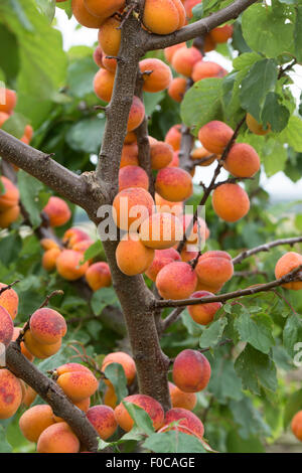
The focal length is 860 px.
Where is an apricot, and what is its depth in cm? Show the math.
Position in the image: (145, 406)
Endpoints: (115, 414), (162, 410)
Apparent size = √((162 - 115)² + (414 - 410)²) = 47 px
Physical size ≈ 4.7 cm
Depth = focal length · physical size / apparent size = 860 · 4.7 / 47 = 86.0 cm
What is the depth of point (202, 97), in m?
1.016
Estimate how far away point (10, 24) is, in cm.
55.3
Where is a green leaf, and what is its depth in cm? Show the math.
Position in the image: (258, 86)
Endpoints: (249, 112), (269, 59)
Apparent size = √((269 - 249)² + (112 - 59)²) = 57 px
Physical size ≈ 5.7 cm
Depth = focal length · physical size / apparent size = 860 · 5.7 / 57 = 86.0 cm
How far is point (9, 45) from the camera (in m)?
0.547
